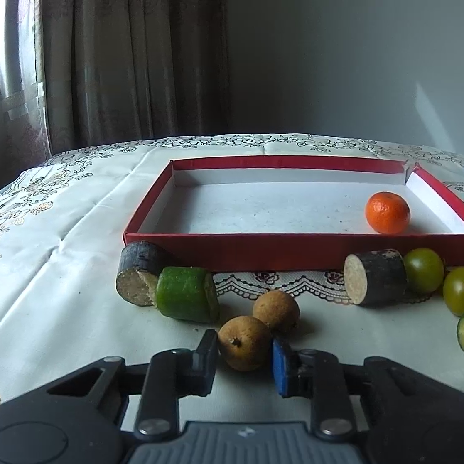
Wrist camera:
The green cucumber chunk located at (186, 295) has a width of 36 millimetres.
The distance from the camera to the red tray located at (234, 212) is 309 millimetres.
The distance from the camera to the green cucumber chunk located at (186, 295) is 175 millimetres.
